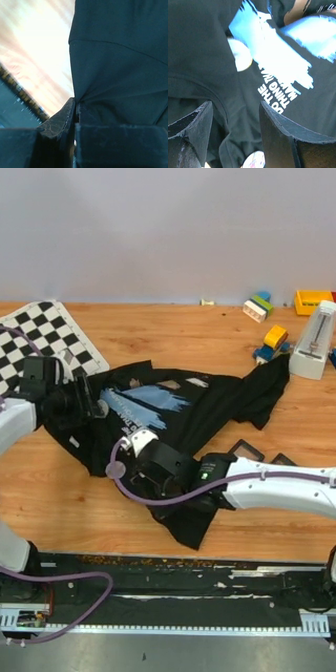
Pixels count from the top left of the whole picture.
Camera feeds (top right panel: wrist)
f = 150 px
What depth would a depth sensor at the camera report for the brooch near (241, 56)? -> Close to 16.7cm.
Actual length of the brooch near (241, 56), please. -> I make the brooch near (241, 56) about 3.4cm.
